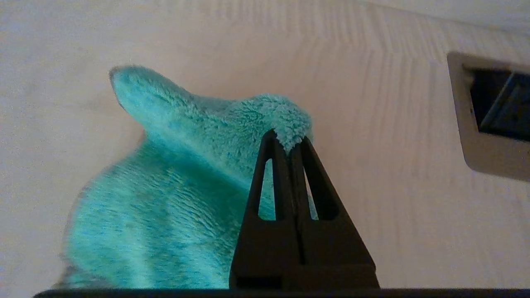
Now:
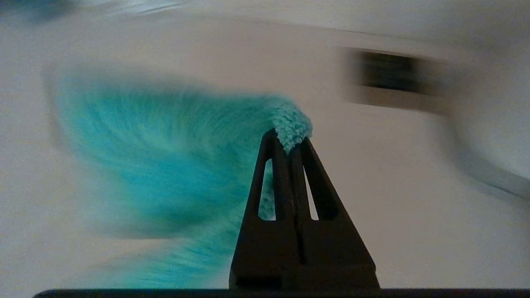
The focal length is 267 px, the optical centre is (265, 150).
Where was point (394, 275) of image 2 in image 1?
out of view
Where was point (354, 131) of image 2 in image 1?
[501, 234]
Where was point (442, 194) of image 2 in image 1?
out of view
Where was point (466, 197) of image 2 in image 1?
out of view
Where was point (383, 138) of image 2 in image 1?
out of view
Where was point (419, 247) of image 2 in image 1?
out of view
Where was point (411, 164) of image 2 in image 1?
out of view
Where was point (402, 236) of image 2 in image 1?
out of view
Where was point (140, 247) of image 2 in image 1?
out of view
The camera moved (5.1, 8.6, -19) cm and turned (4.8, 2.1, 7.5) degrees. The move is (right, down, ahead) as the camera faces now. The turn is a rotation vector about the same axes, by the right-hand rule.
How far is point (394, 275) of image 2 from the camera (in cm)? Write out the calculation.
Same point in image 1: out of view, so can't triangulate
Estimated depth ≈ 29.1 cm
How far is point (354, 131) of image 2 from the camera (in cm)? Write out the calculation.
Same point in image 1: (501, 234)
Lens distortion: small
Without the rotation = (501, 234) rotated by (-4.8, -2.1, -7.5) degrees = (500, 225)
Shift in x = 500 - 354 = 146 px
Pixels from centre = 500 - 265 = 235 px
Depth = (focal length × move right - pixels from centre × move ahead) / shift = (267 × 5.1 - 235 × (-19)) / 146 = (1361.7 - (-4465)) / 146 = 5826.7 / 146 = 39.9 cm
